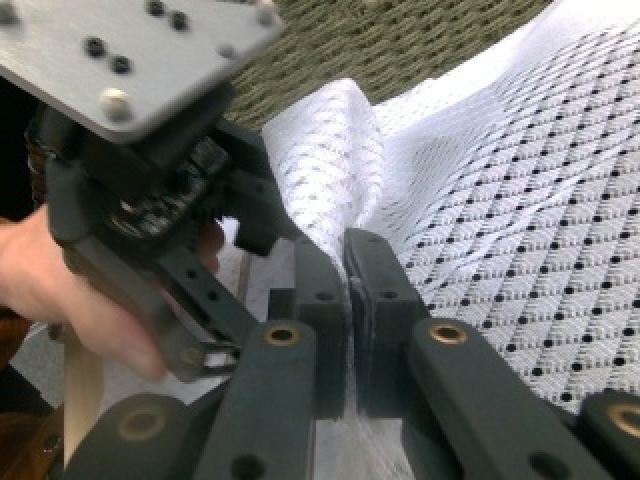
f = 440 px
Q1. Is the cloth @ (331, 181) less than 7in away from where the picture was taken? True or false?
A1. true

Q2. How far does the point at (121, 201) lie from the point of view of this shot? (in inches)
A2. 5.3in

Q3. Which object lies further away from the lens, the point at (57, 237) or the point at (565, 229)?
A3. the point at (565, 229)

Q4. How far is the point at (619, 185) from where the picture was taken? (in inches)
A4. 7.5in

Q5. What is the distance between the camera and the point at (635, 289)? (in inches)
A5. 6.7in

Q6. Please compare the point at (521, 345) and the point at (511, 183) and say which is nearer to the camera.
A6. the point at (521, 345)

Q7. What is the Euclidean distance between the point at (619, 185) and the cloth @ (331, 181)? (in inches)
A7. 5.6in

